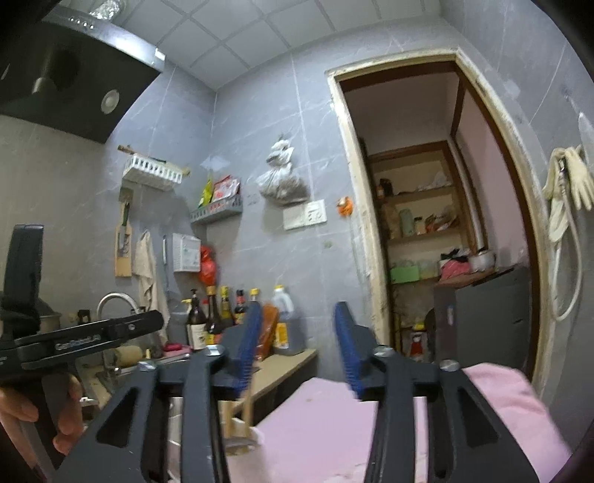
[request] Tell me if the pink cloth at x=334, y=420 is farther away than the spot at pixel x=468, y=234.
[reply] no
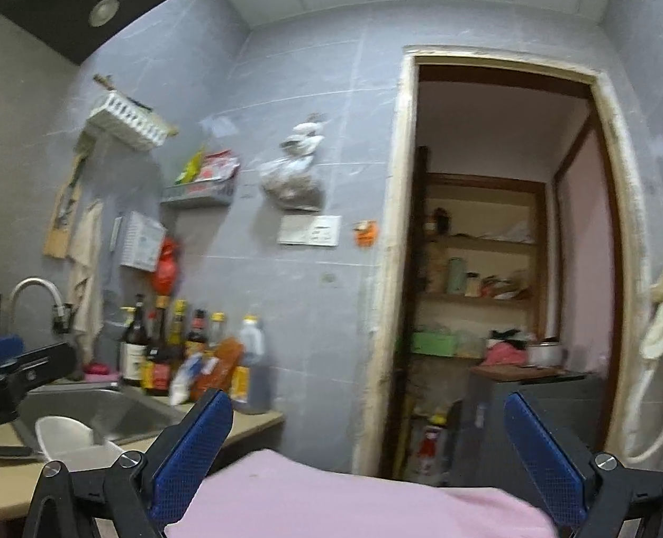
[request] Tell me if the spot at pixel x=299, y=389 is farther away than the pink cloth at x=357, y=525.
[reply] yes
